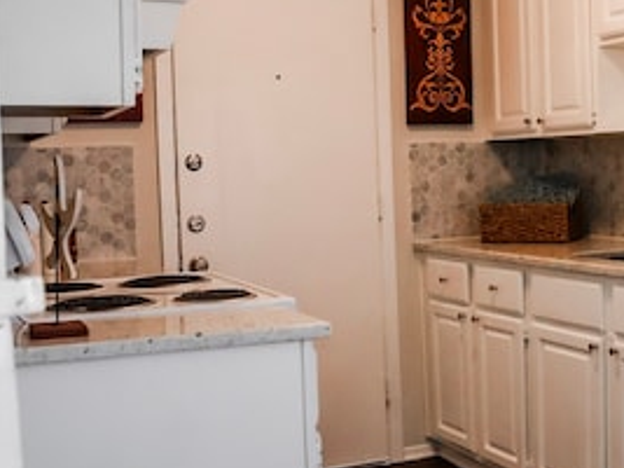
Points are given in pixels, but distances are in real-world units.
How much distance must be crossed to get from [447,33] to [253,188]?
3.54ft

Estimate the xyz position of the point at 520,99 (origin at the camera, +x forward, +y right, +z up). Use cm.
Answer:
(416, 84, 54)

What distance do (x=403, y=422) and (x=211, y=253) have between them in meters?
1.10

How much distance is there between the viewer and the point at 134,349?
2.11 meters

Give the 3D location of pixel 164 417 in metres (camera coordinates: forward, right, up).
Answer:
(2.15, -0.29, -0.37)

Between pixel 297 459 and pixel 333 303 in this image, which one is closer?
pixel 297 459

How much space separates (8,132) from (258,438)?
58.7 inches

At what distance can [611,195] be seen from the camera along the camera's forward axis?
4117 mm

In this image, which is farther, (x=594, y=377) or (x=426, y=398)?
(x=426, y=398)

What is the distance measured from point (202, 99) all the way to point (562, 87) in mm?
1374

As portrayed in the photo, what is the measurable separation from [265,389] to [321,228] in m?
2.10

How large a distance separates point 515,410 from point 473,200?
110 centimetres

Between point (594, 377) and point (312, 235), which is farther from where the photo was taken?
point (312, 235)

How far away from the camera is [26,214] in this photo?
2.60 meters

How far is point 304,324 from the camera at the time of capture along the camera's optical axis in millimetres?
2246

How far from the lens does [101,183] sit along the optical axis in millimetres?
4023

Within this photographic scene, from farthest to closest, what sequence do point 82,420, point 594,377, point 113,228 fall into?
point 113,228
point 594,377
point 82,420

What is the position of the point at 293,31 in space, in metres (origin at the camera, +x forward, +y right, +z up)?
(4.24, -0.07, 0.81)

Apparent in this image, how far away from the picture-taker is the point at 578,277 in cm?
332

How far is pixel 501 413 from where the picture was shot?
12.6 ft

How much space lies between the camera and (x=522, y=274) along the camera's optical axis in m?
3.65

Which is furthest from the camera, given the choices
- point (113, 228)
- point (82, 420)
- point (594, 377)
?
point (113, 228)

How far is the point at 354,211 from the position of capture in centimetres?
434
